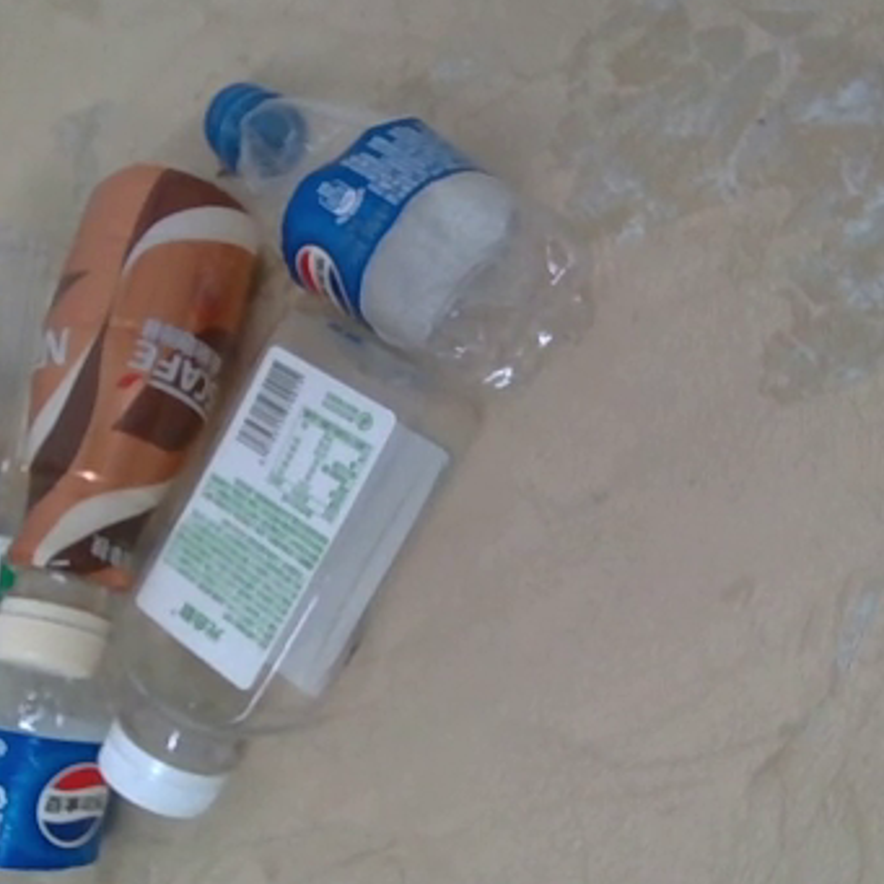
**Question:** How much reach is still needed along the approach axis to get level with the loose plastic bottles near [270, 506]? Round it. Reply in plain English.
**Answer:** Ignoring sideways offset, the loose plastic bottles near [270, 506] is ahead of the fingertips along the gripper's pointing direction by 20 cm.

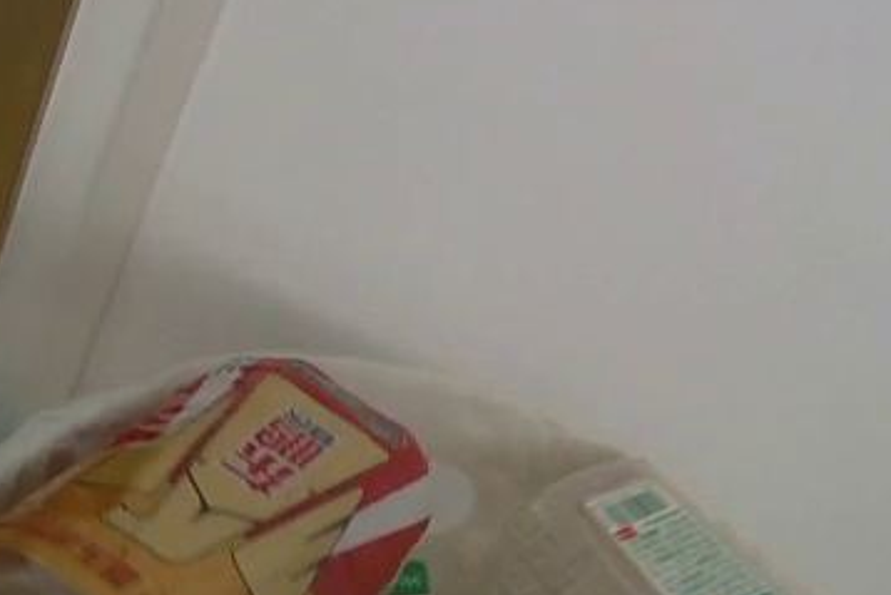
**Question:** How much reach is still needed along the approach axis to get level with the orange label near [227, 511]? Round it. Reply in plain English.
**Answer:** Ignoring sideways offset, the orange label near [227, 511] is ahead of the fingertips along the gripper's pointing direction by 6 cm.

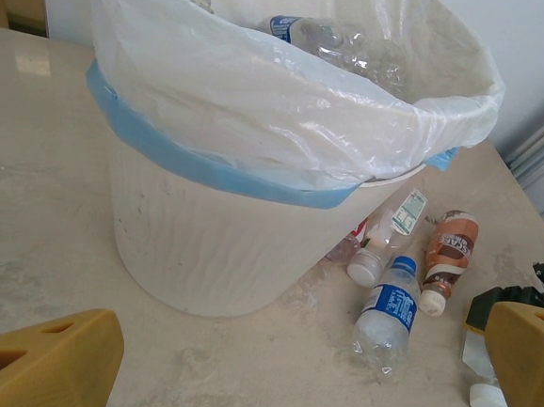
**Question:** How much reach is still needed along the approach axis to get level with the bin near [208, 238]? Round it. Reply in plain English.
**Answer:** Ignoring sideways offset, the bin near [208, 238] is ahead of the fingertips along the gripper's pointing direction by 13 cm.

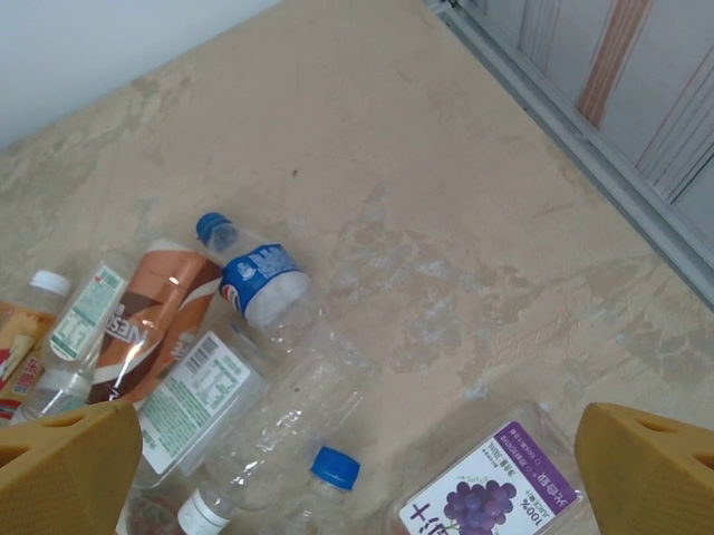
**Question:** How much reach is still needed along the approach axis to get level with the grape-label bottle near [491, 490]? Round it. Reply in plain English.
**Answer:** Ignoring sideways offset, the grape-label bottle near [491, 490] is ahead of the fingertips along the gripper's pointing direction by 10 cm.

